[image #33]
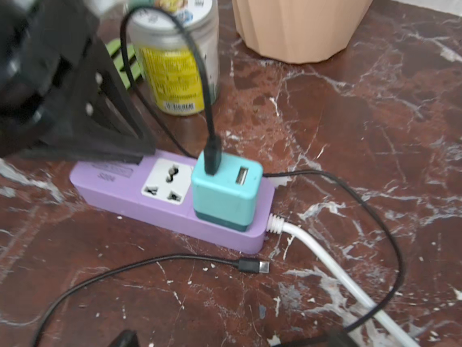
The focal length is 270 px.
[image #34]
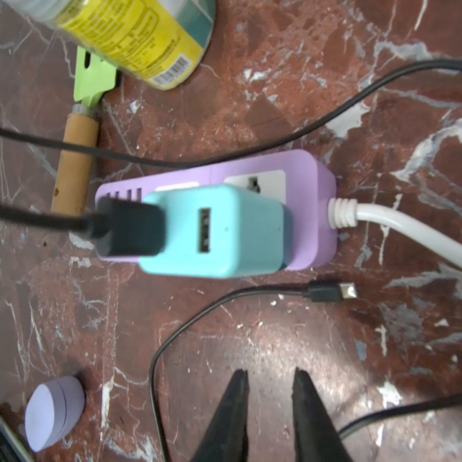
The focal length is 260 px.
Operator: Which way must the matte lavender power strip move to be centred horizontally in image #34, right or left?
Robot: Left
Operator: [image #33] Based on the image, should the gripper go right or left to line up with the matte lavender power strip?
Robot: Left
